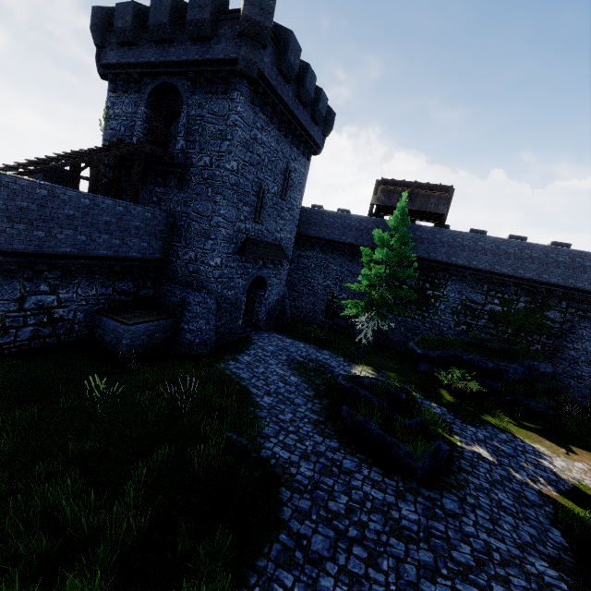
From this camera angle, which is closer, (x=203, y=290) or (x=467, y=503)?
(x=467, y=503)

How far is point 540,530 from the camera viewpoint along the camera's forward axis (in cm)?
809

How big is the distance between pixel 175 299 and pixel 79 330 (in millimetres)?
4406

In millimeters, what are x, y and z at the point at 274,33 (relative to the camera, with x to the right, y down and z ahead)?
(-1021, -12860, 14516)

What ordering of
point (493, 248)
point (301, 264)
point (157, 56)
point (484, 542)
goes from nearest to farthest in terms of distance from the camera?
point (484, 542), point (157, 56), point (493, 248), point (301, 264)

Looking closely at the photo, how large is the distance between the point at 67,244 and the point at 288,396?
10.9 m

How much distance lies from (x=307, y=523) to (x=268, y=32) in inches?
727

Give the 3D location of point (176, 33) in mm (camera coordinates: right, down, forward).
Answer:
(-5976, -13185, 14883)

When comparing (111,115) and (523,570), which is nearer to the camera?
(523,570)

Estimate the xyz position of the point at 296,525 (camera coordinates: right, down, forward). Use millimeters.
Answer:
(32, 5266, 6754)

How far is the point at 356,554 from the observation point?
630 cm

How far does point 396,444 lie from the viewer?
9.39 metres

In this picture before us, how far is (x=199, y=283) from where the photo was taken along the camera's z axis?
16.0 metres

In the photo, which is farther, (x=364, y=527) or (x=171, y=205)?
(x=171, y=205)

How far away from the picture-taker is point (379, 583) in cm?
577

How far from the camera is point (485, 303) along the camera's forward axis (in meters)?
23.0

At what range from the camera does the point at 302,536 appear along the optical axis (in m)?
6.52

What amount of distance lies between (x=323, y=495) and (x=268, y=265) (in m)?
15.5

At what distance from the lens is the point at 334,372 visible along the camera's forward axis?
54.7 feet

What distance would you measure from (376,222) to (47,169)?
2162 centimetres

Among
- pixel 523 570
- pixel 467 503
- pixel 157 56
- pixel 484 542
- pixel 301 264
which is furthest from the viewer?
pixel 301 264

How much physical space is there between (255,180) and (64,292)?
10.9 meters

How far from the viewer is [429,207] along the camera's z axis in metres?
24.1
